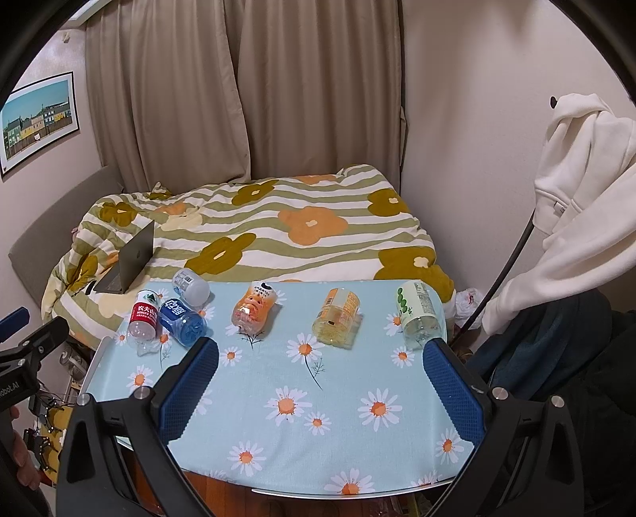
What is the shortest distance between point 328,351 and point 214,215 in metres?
1.051

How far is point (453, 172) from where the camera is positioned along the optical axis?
2.831 ft

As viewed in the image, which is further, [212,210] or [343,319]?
[212,210]

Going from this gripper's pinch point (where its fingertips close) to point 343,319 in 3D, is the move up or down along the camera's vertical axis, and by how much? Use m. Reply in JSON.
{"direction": "down", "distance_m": 0.040}

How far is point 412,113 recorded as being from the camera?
1124mm

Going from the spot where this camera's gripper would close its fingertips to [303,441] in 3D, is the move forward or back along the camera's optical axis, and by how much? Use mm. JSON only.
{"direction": "forward", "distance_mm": 149}

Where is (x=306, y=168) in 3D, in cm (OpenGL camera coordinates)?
(-8.4, 69.3, -155.5)

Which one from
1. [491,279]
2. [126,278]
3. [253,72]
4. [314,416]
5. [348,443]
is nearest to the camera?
[348,443]

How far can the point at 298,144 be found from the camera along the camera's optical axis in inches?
56.64

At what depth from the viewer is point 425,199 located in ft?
3.847

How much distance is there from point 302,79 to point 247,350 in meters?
1.505

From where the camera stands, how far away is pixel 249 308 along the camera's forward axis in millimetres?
394

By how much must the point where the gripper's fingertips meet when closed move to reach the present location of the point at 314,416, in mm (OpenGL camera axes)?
(-7, -173, -179)

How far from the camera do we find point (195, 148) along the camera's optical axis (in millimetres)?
1329

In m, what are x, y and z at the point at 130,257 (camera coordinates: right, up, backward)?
(-0.760, 0.053, -0.774)

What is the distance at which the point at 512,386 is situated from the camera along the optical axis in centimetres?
23.2

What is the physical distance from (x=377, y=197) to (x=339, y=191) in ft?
0.727

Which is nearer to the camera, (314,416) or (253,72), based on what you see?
(314,416)

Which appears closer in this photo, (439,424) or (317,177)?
(439,424)

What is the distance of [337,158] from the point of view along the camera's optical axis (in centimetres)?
157.4

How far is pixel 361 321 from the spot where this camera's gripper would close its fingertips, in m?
0.321

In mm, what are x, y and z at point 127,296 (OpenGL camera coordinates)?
(-766, -102, -755)

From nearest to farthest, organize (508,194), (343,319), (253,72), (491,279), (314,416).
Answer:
1. (314,416)
2. (343,319)
3. (508,194)
4. (491,279)
5. (253,72)

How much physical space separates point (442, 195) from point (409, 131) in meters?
0.531

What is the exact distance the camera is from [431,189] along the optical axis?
1094mm

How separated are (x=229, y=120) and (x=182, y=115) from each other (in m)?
0.378

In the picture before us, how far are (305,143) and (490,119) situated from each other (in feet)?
3.793
